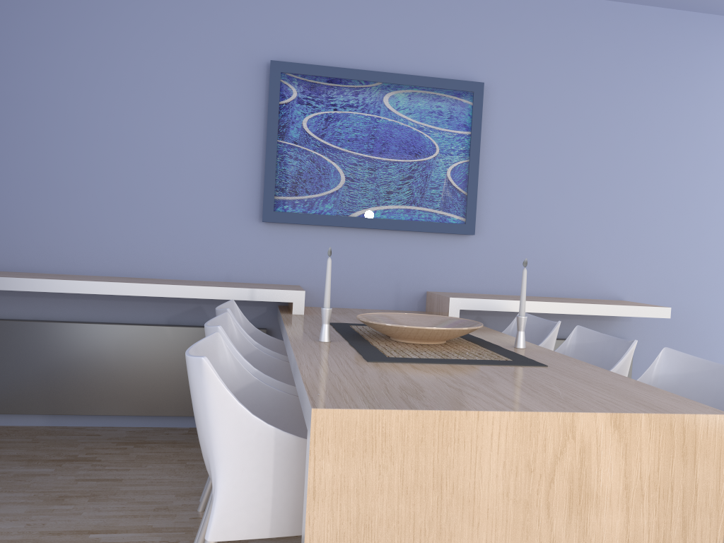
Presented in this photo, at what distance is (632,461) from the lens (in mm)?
1451

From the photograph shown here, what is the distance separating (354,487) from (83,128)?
2.85 m

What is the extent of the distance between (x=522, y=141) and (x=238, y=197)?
1746mm

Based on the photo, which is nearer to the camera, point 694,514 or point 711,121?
point 694,514

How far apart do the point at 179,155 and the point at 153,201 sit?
29 centimetres

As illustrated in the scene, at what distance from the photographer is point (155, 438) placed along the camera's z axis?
11.0 feet

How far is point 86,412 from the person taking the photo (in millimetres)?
3405

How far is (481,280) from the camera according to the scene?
151 inches

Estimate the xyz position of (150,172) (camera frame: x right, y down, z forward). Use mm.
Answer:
(-1173, -548, 3486)

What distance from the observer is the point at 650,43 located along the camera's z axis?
3.94 meters

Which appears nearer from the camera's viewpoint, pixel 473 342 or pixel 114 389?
pixel 473 342

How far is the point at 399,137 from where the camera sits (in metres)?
3.64

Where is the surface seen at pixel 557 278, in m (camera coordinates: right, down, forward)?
(1.22, 0.04, 3.90)

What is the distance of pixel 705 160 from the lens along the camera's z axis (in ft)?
13.3

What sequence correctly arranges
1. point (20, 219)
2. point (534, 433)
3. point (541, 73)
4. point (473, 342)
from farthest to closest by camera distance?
point (541, 73), point (20, 219), point (473, 342), point (534, 433)

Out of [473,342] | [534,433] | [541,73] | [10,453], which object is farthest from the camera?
[541,73]

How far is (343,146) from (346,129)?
9cm

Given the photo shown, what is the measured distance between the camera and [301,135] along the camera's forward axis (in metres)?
3.55

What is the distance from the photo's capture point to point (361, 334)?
99.8 inches

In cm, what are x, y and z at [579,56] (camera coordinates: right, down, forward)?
(134, -133, 387)

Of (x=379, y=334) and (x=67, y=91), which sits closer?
(x=379, y=334)

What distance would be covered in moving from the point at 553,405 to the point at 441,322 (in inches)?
45.6

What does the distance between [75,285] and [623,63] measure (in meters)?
3.43
